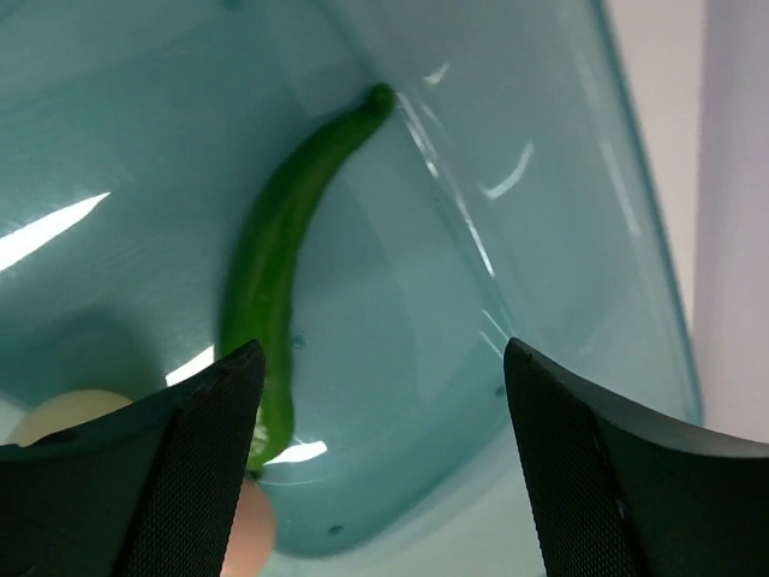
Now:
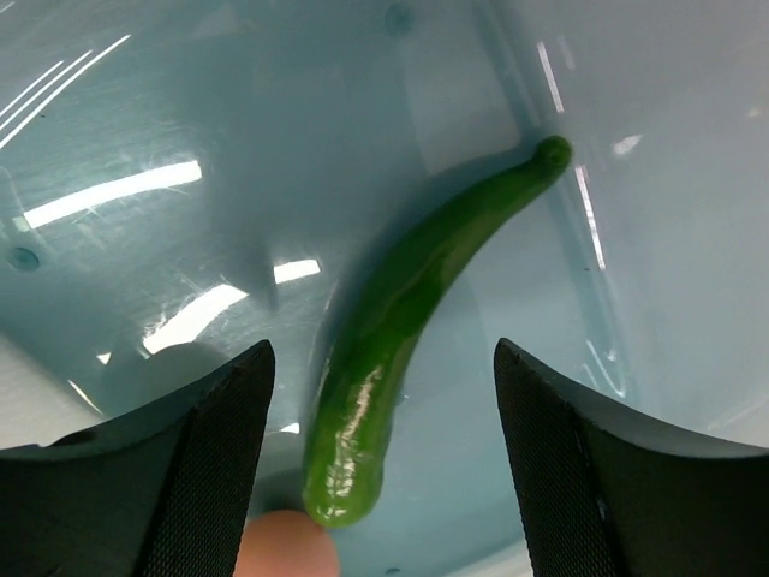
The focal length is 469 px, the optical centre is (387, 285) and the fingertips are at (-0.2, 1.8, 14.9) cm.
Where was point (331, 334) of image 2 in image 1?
[220, 288]
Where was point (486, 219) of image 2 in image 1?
[333, 153]
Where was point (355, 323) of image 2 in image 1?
[237, 283]
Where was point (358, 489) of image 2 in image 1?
[271, 419]
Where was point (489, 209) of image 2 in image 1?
[334, 145]
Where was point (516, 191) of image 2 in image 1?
[353, 128]
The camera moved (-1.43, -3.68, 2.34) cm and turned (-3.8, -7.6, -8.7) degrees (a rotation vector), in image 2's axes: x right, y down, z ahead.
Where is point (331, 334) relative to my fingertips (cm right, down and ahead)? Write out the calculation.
Same point in image 1: (220, 288)
Lens distortion: small
With the camera's turn undone = (220, 288) rotated by (3.8, 7.6, 8.7) degrees = (290, 238)
Disparity in y = 238 − 334 = -96 px
Pixels from centre = 238 − 285 = -47 px
Depth = (focal length × move down − pixels from centre × move ahead) / disparity = (469 × (-3.68) − (-47) × 2.34) / (-96) = (-1725.92 − (-109.98)) / (-96) = -1615.94 / (-96) = 16.8 cm
Right of the camera = (x − centre x) × depth / focal length = (331 − 387) × 16.8 / 469 = -2.0 cm
Down from the camera = (y − centre y) × depth / focal length = (334 − 285) × 16.8 / 469 = 1.8 cm
From the fingertips = (right, down, depth) − fingertips = (-2.0, 1.8, 16.8) − (-0.2, 1.8, 14.9) = (-1.8, 0.0, 1.9) cm
Is that point where the fingertips would close? maybe
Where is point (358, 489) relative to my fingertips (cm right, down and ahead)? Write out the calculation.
Same point in image 1: (271, 419)
Lens distortion: small
With the camera's turn undone = (271, 419) rotated by (3.8, 7.6, 8.7) degrees = (321, 369)
Disparity in y = 369 − 489 = -120 px
Pixels from centre = 369 − 285 = 84 px
Depth = (focal length × move down − pixels from centre × move ahead) / disparity = (469 × (-3.68) − 84 × 2.34) / (-120) = (-1725.92 − 196.56) / (-120) = -1922.48 / (-120) = 16.0 cm
Right of the camera = (x − centre x) × depth / focal length = (358 − 387) × 16.0 / 469 = -1.0 cm
Down from the camera = (y − centre y) × depth / focal length = (489 − 285) × 16.0 / 469 = 7.0 cm
From the fingertips = (right, down, depth) − fingertips = (-1.0, 7.0, 16.0) − (-0.2, 1.8, 14.9) = (-0.8, 5.2, 1.1) cm
Is that point where the fingertips would close? no
